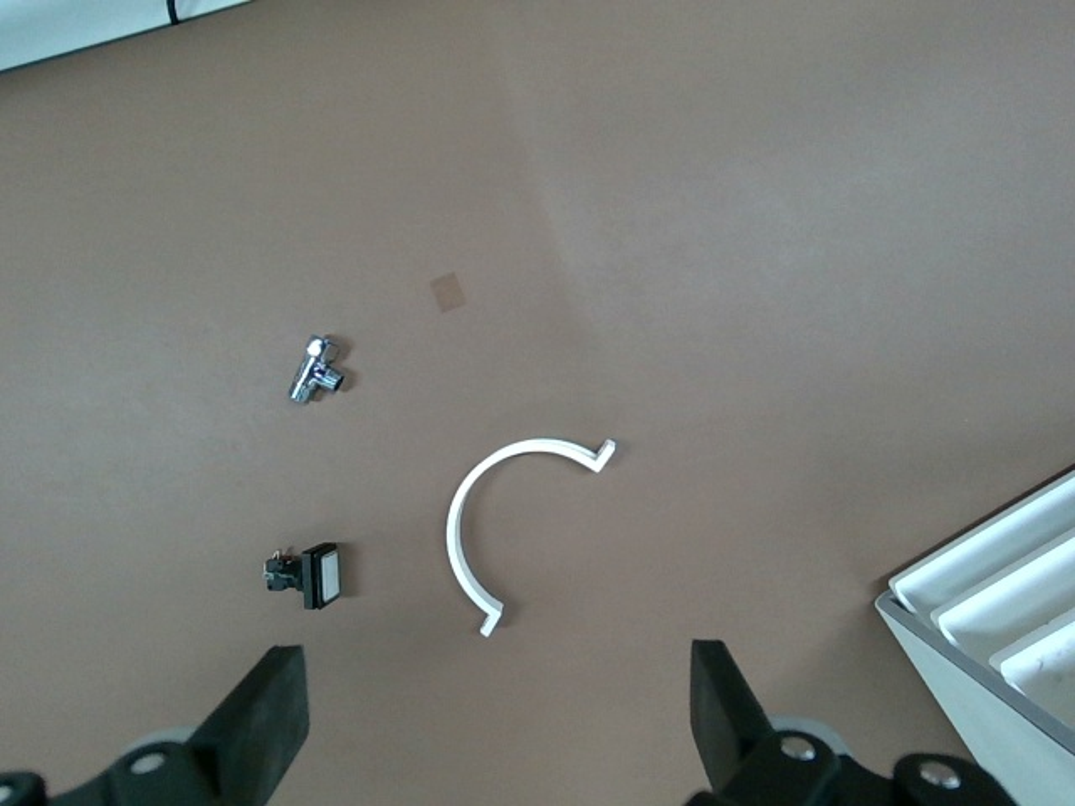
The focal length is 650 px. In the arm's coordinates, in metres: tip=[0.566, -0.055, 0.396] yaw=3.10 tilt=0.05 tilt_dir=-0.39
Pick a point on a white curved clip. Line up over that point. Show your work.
White curved clip: at (573, 452)
Going straight down, the gripper lands at: (552, 450)
Error right in the picture ≈ 0.017 m
Error up in the picture ≈ 0.000 m
Picture right, in the arm's axes = (cos(yaw), sin(yaw)) = (cos(3.10), sin(3.10)) = (-0.999, 0.042)
Picture up, in the arm's axes = (-sin(yaw), cos(yaw)) = (-0.042, -0.999)
Move = error right × picture right + error up × picture up = 0.017 × (-0.999, 0.042) + 0.000 × (-0.042, -0.999) = (-0.017, 0.001) m
Goal = tip + move = (0.566, -0.055) + (-0.017, 0.001) = (0.549, -0.054) m
Length of the move = √((-0.017)² + 0.001²) = 0.017 m
Already lined up (within 0.02 m)? 0.017 < 0.02, so yes
